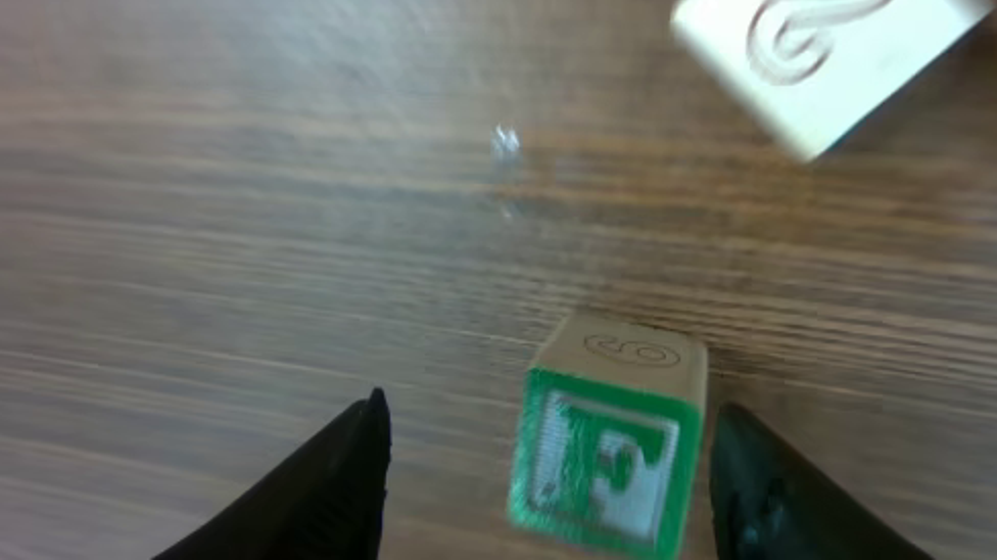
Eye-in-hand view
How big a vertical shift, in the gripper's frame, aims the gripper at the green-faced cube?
Down 12 millimeters
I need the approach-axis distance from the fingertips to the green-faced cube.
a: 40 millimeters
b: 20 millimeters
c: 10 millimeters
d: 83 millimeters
c: 10 millimeters
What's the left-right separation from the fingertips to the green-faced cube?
Right 10 millimeters
